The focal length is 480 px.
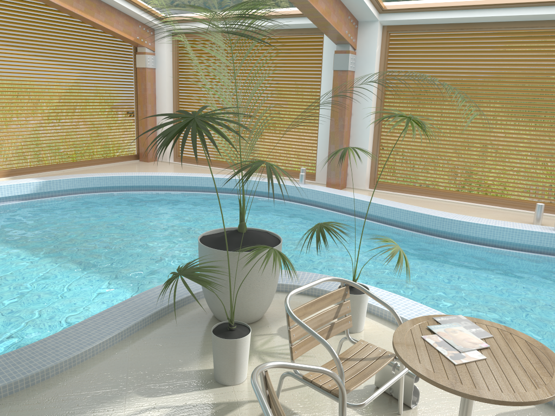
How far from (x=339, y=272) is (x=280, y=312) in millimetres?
1789

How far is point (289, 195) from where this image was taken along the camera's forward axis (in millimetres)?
9088

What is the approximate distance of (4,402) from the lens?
2740 mm

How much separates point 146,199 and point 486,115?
20.5 ft

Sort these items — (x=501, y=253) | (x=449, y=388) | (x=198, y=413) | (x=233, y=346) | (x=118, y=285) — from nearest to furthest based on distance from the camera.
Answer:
(x=449, y=388) < (x=198, y=413) < (x=233, y=346) < (x=118, y=285) < (x=501, y=253)

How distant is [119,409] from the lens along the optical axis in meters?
2.72

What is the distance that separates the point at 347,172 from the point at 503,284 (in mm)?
4300

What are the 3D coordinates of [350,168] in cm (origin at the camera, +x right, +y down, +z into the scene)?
(141, -76, 927)

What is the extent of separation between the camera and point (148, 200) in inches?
347

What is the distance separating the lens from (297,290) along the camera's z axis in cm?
262

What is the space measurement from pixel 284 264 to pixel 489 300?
10.1 feet

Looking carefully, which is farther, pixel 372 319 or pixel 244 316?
pixel 372 319

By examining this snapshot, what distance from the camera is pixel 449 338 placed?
85.3 inches

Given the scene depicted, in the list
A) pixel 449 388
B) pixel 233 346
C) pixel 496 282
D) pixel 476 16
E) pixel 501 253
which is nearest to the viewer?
pixel 449 388

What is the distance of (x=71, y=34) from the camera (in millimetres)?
10166

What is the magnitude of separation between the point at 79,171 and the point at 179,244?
4.66 m

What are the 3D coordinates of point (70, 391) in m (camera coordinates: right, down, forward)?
(-1.23, 1.09, 2.85)

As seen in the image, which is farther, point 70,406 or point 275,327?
point 275,327

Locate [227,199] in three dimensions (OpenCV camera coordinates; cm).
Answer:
(-94, -16, 915)

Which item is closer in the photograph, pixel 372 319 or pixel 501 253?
pixel 372 319

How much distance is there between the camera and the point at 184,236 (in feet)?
22.2

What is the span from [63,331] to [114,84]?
9.08m

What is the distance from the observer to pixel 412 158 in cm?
1616
